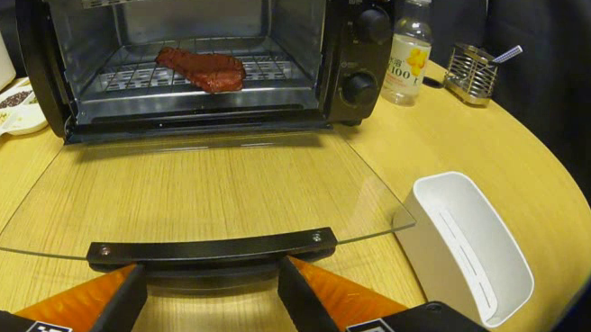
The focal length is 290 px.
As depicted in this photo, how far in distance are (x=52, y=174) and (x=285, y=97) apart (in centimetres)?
24.6

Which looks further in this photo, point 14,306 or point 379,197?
point 379,197

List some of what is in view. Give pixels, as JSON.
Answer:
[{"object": "glass door", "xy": [199, 192]}, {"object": "electric oven", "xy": [199, 45]}]

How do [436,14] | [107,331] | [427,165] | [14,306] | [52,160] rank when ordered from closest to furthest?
[107,331]
[14,306]
[52,160]
[427,165]
[436,14]

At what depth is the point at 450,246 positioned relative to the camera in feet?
0.51

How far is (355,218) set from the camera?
225 millimetres

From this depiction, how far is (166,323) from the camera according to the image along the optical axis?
13.4cm

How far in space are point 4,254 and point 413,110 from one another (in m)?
0.50

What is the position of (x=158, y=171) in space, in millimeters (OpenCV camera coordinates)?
(-119, 7, 232)

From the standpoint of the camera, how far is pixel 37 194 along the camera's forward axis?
0.586 ft

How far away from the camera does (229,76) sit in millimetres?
261

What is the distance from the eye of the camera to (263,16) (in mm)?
409

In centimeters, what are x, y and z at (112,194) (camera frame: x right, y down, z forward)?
(-14.8, 3.0, 20.1)

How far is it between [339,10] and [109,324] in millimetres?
273

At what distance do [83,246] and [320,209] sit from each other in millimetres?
183

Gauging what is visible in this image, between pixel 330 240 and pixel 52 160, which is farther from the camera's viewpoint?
pixel 52 160

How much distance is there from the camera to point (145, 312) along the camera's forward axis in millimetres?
136

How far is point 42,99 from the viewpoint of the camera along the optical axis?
180mm
